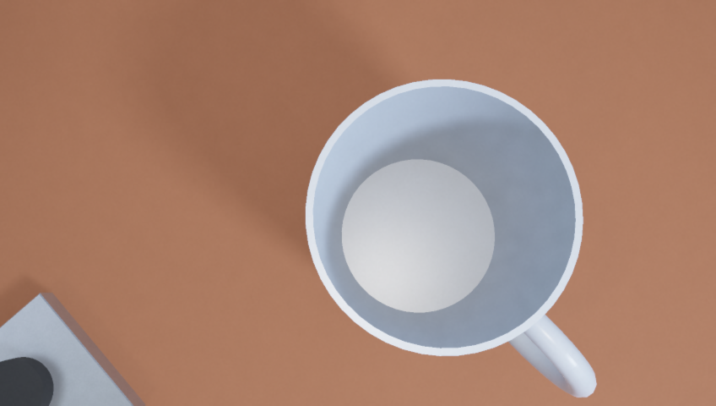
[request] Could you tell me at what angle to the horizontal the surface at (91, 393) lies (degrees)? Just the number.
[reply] 0
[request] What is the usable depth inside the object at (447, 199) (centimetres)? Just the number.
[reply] 10
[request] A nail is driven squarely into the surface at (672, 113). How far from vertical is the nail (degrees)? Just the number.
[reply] 0
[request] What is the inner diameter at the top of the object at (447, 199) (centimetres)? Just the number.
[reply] 9
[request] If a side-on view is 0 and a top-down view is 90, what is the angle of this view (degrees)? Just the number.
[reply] 83
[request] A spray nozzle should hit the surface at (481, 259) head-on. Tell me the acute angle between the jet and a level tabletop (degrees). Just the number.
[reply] 90
